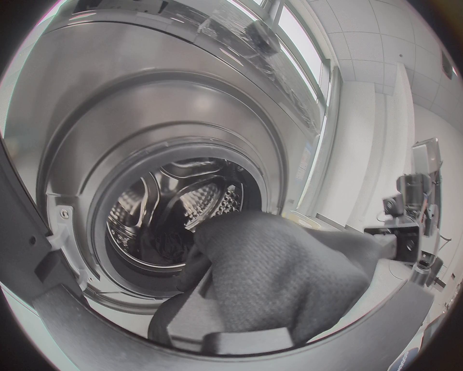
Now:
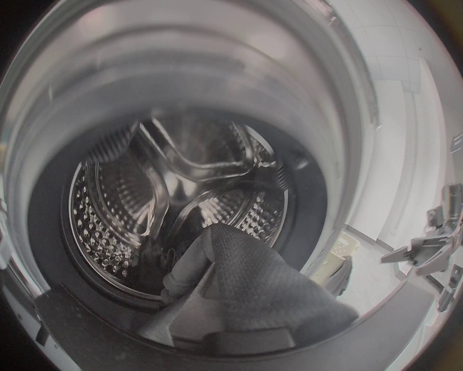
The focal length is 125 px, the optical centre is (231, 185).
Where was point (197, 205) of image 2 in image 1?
[179, 198]
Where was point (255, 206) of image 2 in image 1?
[226, 196]
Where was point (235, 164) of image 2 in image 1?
[209, 163]
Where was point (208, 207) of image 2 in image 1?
[188, 199]
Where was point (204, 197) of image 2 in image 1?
[185, 191]
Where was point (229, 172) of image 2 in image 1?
[205, 170]
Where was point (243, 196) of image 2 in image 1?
[216, 189]
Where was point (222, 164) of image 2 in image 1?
[199, 164]
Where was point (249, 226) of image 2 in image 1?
[223, 212]
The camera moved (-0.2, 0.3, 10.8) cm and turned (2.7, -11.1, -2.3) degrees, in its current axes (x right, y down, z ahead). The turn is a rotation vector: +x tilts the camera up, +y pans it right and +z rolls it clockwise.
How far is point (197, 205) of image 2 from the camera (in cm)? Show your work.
In image 1: (179, 198)
Lens distortion: small
Without the rotation = (179, 198) rotated by (-2.7, 11.1, 2.3) degrees = (205, 202)
Disparity in x = 205 - 197 = 8 px, too small to triangulate
Depth ≈ 35.7 cm
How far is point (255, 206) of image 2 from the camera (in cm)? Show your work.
In image 1: (226, 196)
Lens distortion: small
Without the rotation = (226, 196) rotated by (-2.7, 11.1, 2.3) degrees = (250, 202)
Disparity in x = 250 - 255 = -5 px, too small to triangulate
Depth ≈ 42.7 cm
